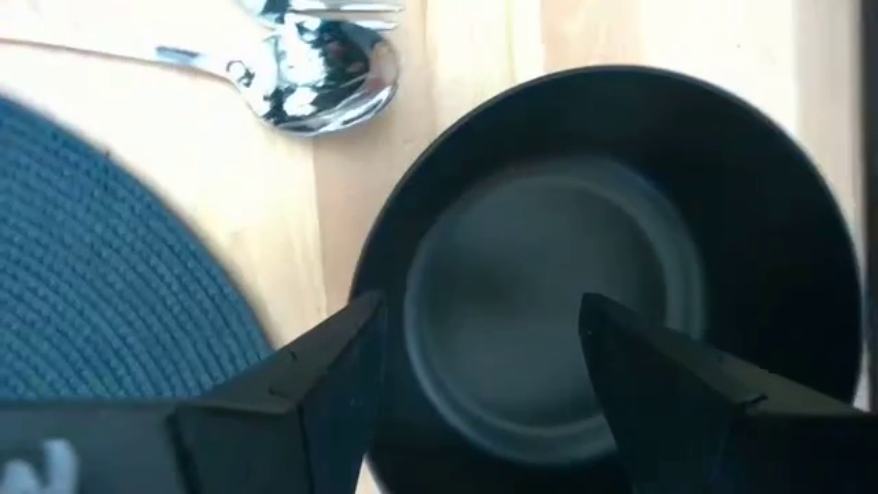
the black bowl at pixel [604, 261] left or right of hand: Right.
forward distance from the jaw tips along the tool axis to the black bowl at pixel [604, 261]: 9 cm.
